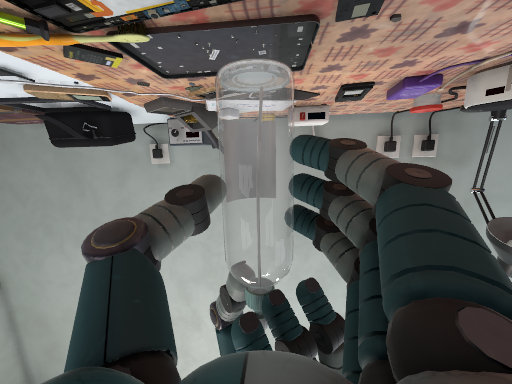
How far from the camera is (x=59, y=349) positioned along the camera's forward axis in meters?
1.196

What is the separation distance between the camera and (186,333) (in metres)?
1.081

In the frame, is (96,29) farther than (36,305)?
No

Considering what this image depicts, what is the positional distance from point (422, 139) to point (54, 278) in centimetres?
181.7

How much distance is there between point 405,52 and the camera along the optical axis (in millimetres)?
276

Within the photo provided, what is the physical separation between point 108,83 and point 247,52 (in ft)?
0.859

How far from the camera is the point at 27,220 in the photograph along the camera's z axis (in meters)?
1.049

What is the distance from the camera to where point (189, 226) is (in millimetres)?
153

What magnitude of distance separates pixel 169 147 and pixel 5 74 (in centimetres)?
59.5

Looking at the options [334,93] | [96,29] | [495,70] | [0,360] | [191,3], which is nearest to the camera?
[191,3]

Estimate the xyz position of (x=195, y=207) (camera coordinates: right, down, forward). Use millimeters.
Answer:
(-45, 12, 158)

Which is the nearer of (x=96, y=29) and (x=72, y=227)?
(x=96, y=29)

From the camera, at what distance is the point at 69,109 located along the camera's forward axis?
527mm

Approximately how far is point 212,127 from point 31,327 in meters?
1.603

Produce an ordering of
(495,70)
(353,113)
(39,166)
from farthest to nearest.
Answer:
(39,166) → (353,113) → (495,70)

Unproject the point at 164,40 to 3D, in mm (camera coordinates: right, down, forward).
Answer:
(-98, -162, 226)

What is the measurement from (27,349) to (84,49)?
6.058ft

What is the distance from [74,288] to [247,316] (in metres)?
1.388

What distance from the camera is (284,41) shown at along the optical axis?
236 mm

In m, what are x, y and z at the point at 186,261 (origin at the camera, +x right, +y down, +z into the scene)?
(-0.329, 0.329, 0.999)

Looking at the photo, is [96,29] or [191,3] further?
[96,29]

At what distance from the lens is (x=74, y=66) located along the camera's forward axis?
288mm

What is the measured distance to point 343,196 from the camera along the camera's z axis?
16.0 cm
